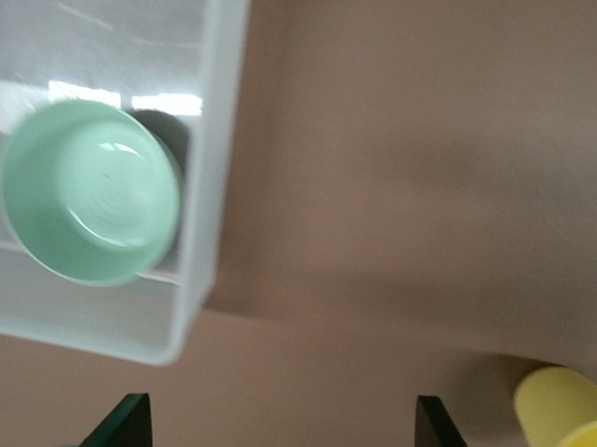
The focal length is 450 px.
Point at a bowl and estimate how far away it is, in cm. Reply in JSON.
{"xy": [87, 182], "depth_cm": 33.1}
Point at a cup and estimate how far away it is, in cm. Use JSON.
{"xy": [567, 438], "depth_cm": 27.1}
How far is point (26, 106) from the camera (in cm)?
32.0
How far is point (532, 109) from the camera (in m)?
0.296
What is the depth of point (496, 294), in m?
0.330
